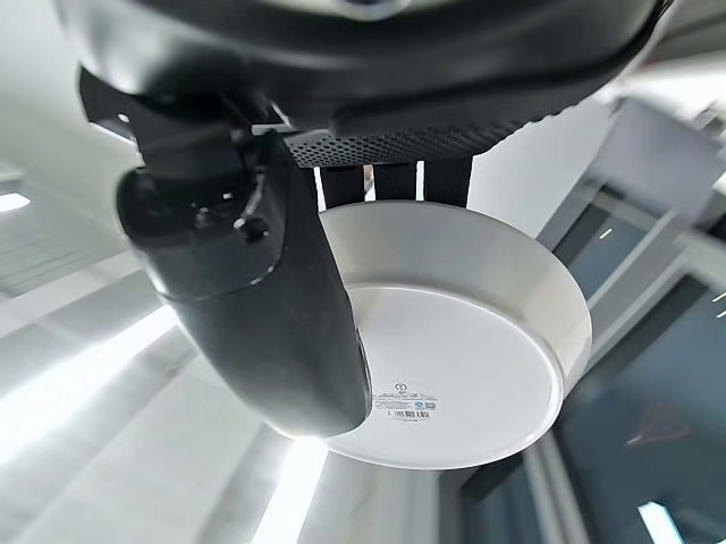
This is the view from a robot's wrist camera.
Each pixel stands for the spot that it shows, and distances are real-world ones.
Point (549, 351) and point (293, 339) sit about 9 centimeters from each other.
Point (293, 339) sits 6 centimeters from the camera.
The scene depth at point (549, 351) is 11 centimeters.
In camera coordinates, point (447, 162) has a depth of 10 centimeters.
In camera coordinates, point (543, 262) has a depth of 12 centimeters.
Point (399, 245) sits 10 centimeters from the camera.
